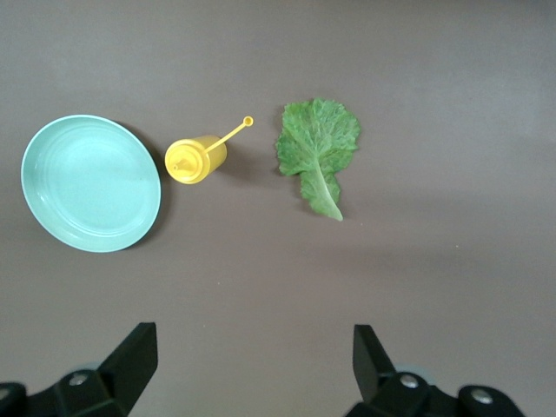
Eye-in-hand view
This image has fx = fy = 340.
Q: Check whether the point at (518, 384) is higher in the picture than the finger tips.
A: no
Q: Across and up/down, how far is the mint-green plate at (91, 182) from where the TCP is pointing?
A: left by 26.3 centimetres and up by 6.2 centimetres
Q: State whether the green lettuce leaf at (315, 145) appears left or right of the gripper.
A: right
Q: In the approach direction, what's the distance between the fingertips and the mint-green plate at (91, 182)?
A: approximately 33.9 centimetres
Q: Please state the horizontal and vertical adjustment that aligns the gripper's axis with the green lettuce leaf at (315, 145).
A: right by 6.3 centimetres and up by 11.3 centimetres
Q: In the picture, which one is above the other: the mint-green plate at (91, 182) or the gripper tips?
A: the mint-green plate at (91, 182)
